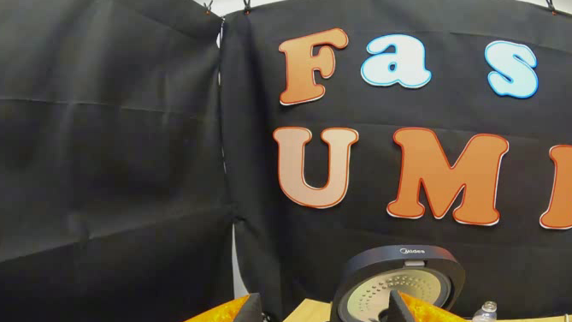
From the look of it, the surface at <469, 290> is 645 millimetres from the camera.
Of the surface at <403, 229> and the surface at <313, 217>, the camera is closer to the surface at <403, 229>.
From where the picture was taken, the surface at <139, 130> is about 752 millimetres away.
The surface at <445, 166> is at a depth of 712 millimetres.
The depth of the surface at <362, 175> is 846 millimetres.
The vector from the surface at <403, 229> to the surface at <445, 166> has a length of 262 millimetres.
